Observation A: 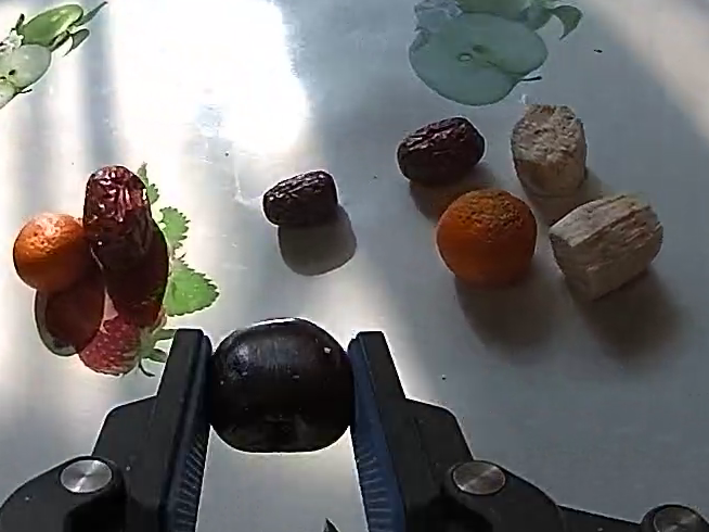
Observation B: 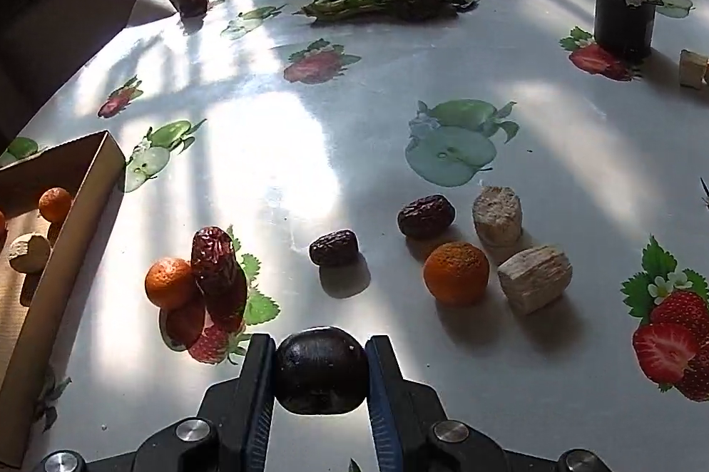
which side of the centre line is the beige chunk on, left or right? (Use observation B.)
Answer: right
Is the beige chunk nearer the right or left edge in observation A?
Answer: right
